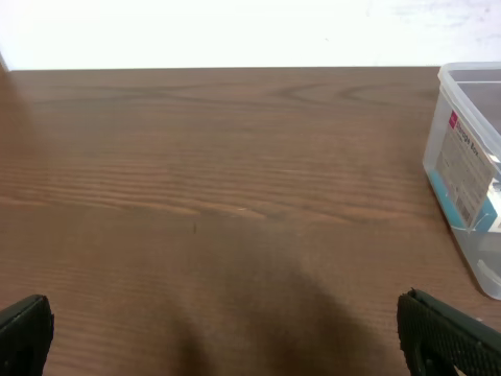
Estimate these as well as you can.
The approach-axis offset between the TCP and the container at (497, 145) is 13.0 cm.
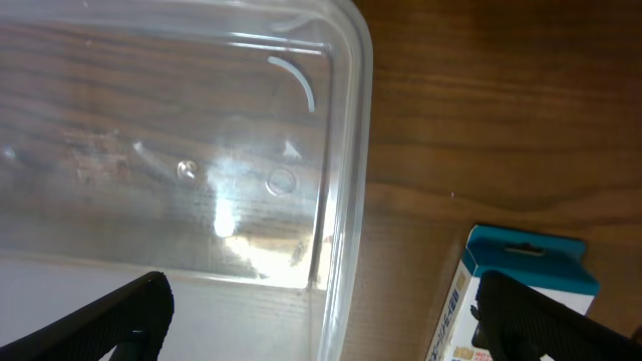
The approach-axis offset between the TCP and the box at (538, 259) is 9.4 cm.
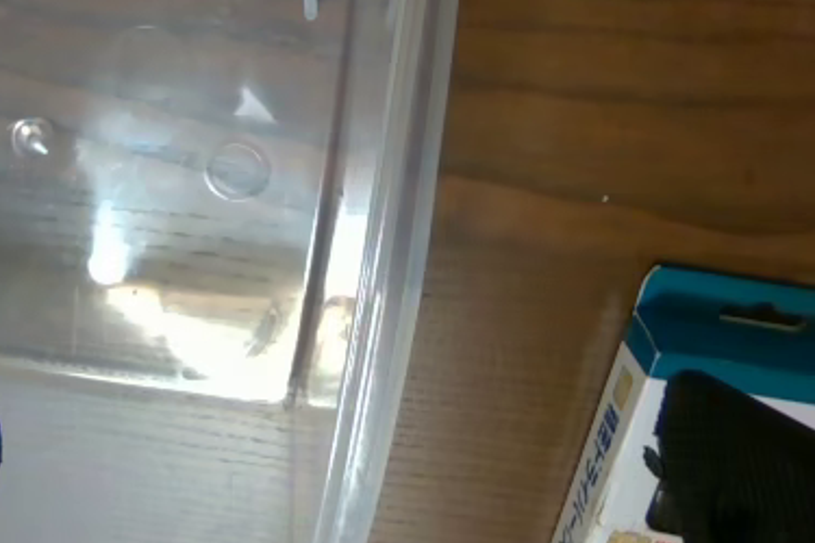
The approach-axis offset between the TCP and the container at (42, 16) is 12.3 cm.
